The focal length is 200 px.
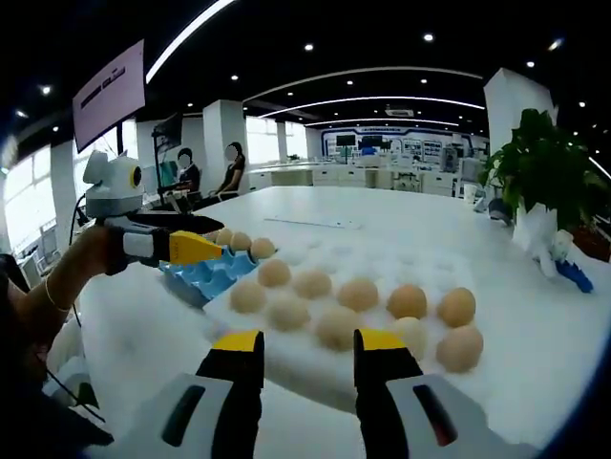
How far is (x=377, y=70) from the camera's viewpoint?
8.650 ft

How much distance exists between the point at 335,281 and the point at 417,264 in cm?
12.2

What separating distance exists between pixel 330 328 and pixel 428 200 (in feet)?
2.664

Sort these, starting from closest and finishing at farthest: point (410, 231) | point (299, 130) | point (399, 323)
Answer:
point (399, 323) → point (410, 231) → point (299, 130)

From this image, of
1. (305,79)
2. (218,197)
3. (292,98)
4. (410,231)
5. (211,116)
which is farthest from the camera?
(292,98)

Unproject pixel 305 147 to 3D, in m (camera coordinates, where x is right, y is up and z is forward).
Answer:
(-0.127, 2.988, 6.260)

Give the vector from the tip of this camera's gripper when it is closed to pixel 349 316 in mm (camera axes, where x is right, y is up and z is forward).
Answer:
(22, -9, 26)

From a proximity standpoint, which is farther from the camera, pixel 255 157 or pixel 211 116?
pixel 255 157

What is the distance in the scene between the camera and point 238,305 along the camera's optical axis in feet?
0.634

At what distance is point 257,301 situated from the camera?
0.640 feet

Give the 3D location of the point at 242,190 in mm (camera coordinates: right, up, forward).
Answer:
(-1409, 997, 4077)

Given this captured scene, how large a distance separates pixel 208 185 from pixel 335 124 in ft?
14.988

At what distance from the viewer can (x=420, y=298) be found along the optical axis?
0.535 ft

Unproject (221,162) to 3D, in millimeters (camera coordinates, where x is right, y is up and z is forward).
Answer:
(-1927, 1652, 3909)

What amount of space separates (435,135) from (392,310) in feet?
24.393

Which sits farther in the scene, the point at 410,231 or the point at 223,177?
the point at 223,177

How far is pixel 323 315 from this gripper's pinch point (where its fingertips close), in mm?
38

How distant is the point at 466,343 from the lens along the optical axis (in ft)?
0.326

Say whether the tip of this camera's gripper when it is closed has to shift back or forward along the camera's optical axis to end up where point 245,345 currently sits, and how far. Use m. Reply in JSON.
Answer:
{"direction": "back", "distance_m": 0.046}

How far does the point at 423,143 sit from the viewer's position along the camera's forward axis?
5.476 m

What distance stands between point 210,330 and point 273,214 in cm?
48.4

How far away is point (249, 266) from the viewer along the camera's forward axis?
301 millimetres

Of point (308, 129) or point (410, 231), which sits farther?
point (308, 129)

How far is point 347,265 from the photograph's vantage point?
0.269 m

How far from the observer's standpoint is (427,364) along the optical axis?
11.1cm

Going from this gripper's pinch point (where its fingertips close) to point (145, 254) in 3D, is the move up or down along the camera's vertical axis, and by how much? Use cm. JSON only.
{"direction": "up", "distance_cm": 4.0}

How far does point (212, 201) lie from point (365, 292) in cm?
244.5
